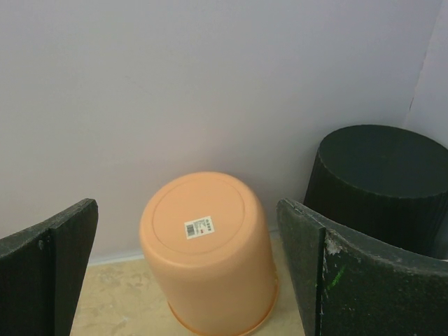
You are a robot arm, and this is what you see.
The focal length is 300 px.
Operator: What lateral offset do the fingertips have to make up to be aligned with the black ribbed bin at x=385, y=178? Reply in plain English.
Robot: Something like 27.0 cm right.
Operator: Looking down the gripper's axis, how far ahead of the tips is the black ribbed bin? Reply in plain English.
Robot: Roughly 16.8 cm.
